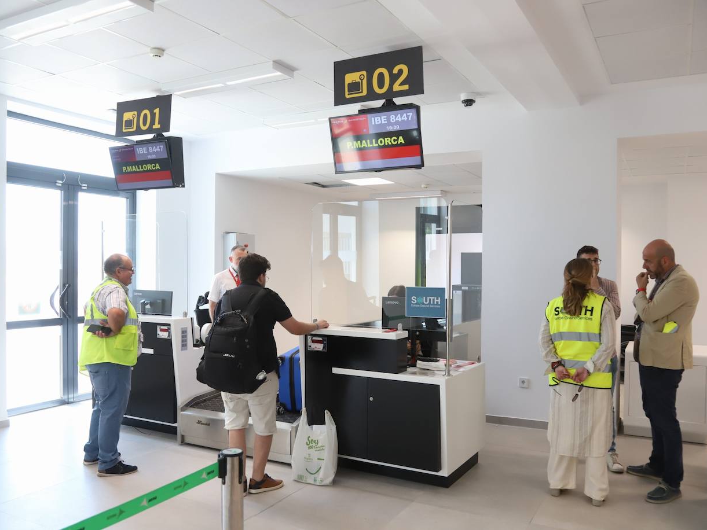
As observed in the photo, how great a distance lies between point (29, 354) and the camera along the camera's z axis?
20.0ft

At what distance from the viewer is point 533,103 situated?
516 cm

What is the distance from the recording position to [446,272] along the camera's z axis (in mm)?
3893

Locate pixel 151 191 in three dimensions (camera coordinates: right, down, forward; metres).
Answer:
(-2.50, -0.91, 7.19)

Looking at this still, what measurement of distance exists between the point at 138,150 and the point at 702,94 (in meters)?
4.93

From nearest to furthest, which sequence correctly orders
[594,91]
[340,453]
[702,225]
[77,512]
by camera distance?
[77,512]
[340,453]
[594,91]
[702,225]

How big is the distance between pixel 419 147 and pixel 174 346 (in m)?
2.58

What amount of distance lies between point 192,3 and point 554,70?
2561 mm

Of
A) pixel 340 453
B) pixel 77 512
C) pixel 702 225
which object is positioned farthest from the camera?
pixel 702 225

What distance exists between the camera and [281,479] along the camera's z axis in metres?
3.97

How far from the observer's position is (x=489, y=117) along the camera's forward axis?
18.4 ft

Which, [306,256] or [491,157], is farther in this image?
[306,256]

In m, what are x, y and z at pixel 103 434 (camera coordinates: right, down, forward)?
(-1.76, 1.19, 4.06)

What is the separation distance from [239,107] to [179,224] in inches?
79.9

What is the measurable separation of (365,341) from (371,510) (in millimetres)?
1067

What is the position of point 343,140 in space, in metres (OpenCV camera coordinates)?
(-0.08, -0.95, 4.44)

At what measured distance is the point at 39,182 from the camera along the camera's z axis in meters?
6.16

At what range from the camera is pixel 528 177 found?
5433mm

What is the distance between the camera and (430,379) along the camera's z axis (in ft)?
12.3

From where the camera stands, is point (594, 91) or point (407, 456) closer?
point (407, 456)

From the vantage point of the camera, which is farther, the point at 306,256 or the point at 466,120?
the point at 306,256

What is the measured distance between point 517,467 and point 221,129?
488 cm

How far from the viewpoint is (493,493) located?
3.76 m
